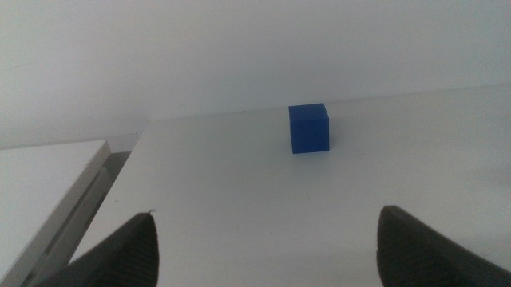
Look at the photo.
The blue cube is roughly 50 millimeters across.
